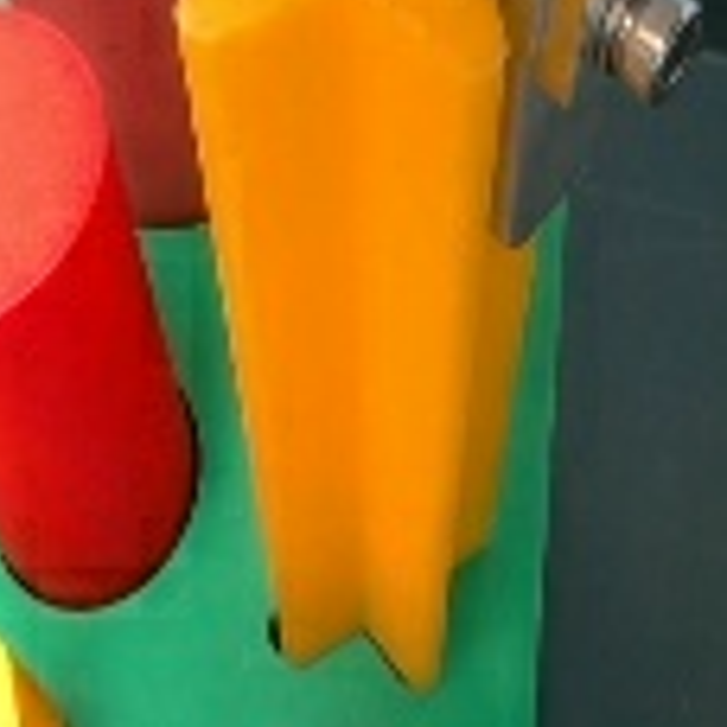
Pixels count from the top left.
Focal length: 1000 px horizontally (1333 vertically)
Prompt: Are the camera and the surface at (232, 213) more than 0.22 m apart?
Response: Nope

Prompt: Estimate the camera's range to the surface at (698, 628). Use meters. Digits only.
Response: 0.288

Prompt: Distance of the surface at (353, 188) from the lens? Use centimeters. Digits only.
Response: 13.8

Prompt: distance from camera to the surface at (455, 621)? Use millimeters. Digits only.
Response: 238

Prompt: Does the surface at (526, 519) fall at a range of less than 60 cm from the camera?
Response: Yep

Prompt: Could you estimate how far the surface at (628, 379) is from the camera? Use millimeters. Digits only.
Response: 314

